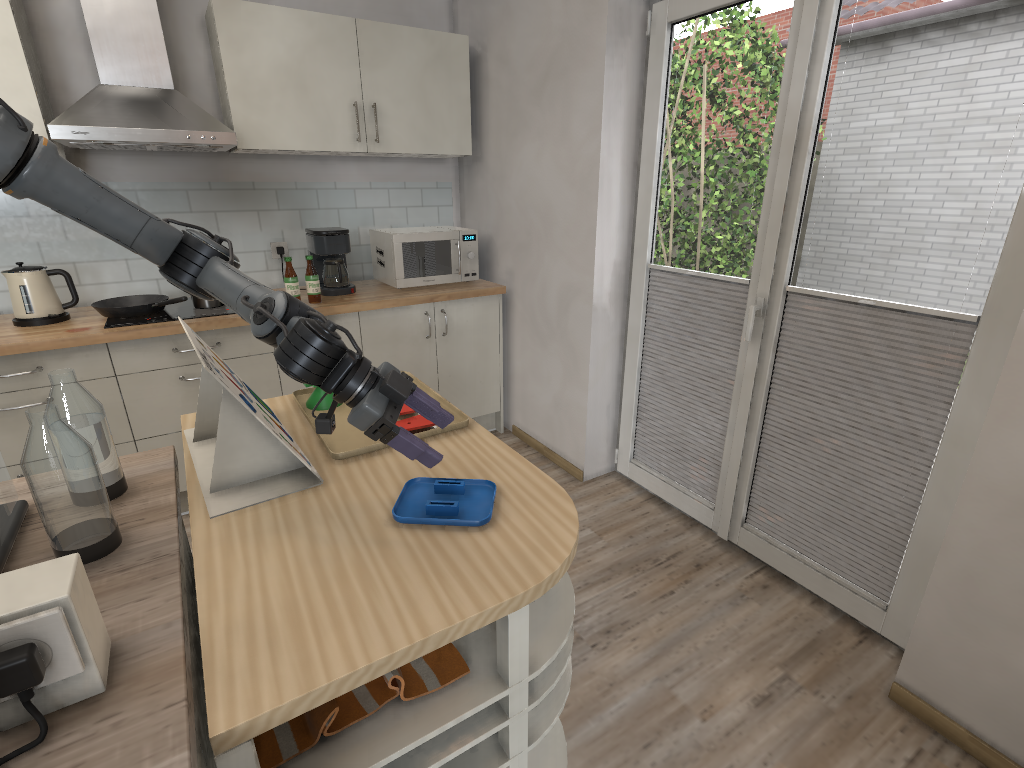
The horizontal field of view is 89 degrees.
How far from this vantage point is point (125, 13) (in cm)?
203.8

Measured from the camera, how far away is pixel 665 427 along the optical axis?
239.6 centimetres

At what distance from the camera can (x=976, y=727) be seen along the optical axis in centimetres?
138.6

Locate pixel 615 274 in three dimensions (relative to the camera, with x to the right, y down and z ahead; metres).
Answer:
(0.472, -0.499, 2.390)

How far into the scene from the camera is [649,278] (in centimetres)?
229.8

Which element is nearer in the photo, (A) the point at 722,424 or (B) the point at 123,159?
(A) the point at 722,424

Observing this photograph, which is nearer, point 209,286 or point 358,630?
point 358,630

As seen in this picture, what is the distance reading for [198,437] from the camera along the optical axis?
1.154 m

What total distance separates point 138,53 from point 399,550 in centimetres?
241.9

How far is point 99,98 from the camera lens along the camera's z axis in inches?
78.98

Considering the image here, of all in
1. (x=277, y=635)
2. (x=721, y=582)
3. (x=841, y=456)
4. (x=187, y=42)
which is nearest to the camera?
(x=277, y=635)

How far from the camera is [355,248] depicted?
299.5cm

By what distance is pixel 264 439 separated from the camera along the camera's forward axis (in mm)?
989

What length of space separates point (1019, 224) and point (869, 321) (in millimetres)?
407

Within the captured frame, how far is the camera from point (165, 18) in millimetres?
2280

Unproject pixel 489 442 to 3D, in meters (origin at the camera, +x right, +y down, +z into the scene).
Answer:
(-0.049, 0.129, 1.153)

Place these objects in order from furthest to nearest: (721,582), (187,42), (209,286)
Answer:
(187,42) → (721,582) → (209,286)

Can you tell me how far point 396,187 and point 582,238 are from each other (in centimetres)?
128.1

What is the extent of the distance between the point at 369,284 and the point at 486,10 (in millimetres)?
1509

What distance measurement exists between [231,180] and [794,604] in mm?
3085

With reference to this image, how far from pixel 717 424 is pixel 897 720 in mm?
1058

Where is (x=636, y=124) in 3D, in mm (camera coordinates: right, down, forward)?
(523, -1090, 2202)

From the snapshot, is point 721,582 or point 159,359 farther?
point 159,359
